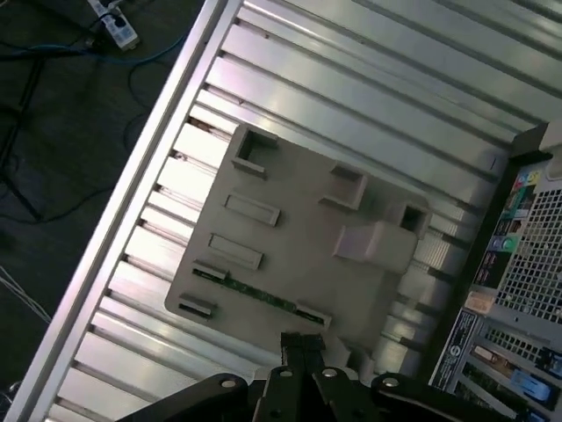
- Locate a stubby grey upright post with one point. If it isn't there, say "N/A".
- <378, 244>
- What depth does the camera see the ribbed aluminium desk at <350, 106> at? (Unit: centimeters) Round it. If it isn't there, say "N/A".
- Somewhere near 37 cm.
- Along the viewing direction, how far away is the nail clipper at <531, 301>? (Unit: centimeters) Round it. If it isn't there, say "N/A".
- N/A
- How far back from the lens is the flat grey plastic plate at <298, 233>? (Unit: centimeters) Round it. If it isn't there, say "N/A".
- The camera is 36 cm from the flat grey plastic plate at <298, 233>.
